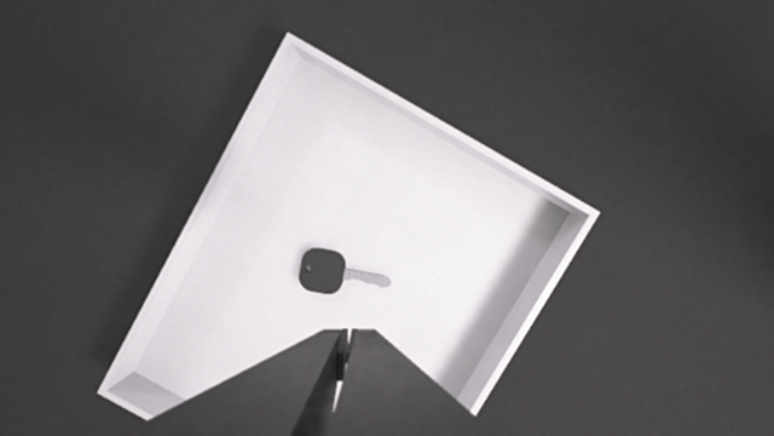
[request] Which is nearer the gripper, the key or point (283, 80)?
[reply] the key
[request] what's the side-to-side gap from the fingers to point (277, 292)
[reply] left 2.0 inches
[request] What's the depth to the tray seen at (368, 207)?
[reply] 8.9 inches
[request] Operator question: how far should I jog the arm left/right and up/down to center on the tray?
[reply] right 0.1 inches; up 1.3 inches
